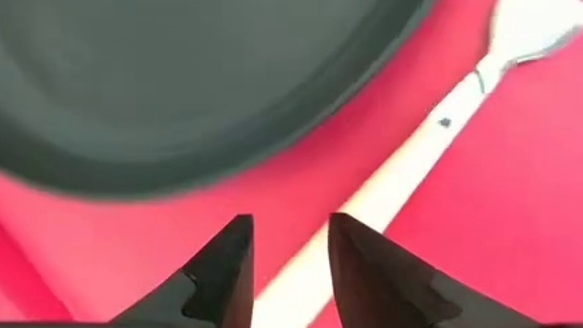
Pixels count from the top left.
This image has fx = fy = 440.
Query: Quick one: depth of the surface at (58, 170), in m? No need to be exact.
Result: 0.16 m
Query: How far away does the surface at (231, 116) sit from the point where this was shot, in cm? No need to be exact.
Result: 15 cm
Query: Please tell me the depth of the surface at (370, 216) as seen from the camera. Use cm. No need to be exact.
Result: 14 cm
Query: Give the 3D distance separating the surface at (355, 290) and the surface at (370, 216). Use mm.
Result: 53 mm
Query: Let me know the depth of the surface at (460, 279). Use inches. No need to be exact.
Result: 6 in
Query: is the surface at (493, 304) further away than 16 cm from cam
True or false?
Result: False
